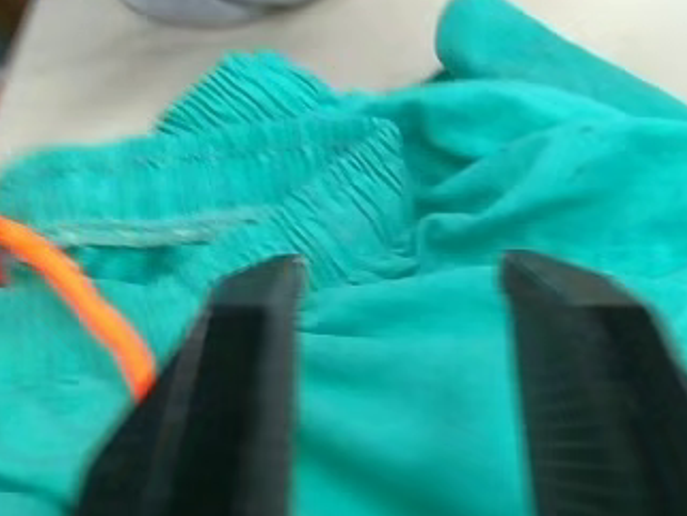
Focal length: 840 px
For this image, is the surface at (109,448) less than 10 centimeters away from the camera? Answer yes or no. yes
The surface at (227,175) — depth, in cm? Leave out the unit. 20.9
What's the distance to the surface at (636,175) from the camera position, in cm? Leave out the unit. 18.2
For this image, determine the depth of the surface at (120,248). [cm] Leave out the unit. 19.7
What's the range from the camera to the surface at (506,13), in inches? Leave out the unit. 10.5
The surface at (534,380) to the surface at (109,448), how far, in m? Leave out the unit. 0.044
